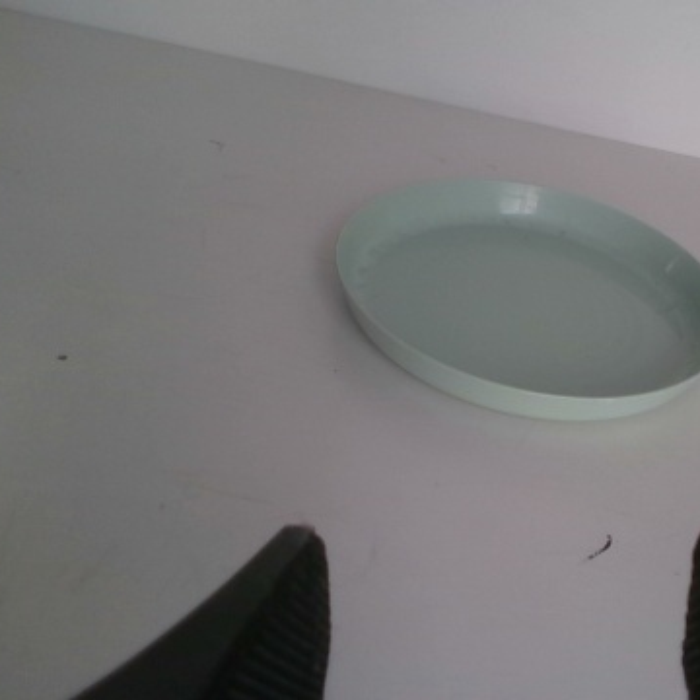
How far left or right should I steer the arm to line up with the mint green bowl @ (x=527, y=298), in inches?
0.9 inches right
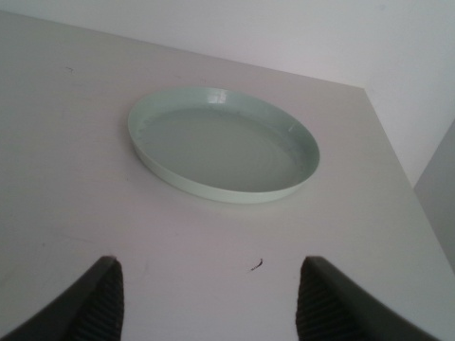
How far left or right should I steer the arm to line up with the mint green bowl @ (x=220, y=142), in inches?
0.9 inches right
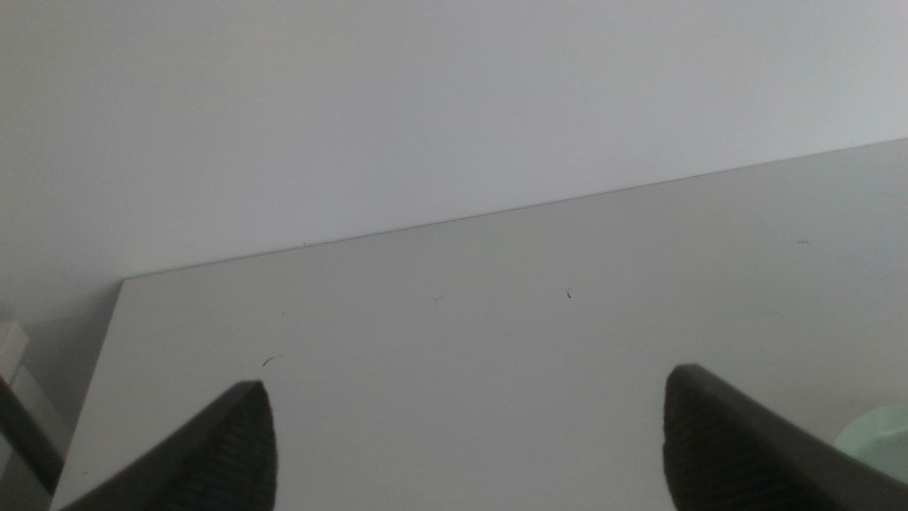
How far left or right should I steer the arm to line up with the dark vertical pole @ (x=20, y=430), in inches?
11.7 inches left
